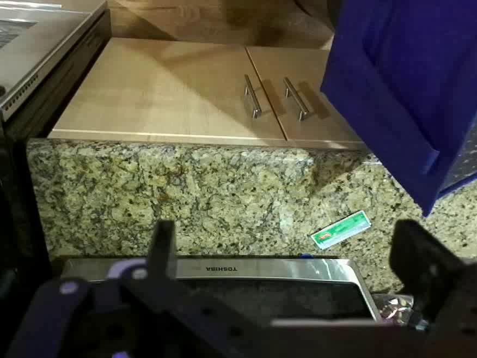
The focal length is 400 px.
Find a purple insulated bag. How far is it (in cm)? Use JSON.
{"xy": [404, 87], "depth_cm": 49.4}
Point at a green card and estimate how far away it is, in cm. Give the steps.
Position in the image: (341, 229)
Endpoints: (315, 243), (367, 217)
Size in pixels = sqrt((367 - 315)^2 + (243 - 217)^2) = 58 px
Actual size ≈ 9.6 cm
Depth = focal length * actual size / size in pixels = 400 * 9.6 / 58 = 66.2 cm
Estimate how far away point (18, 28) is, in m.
0.852
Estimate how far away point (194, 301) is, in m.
0.095
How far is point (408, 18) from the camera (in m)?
0.494
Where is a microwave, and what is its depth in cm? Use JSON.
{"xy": [264, 297], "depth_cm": 61.1}
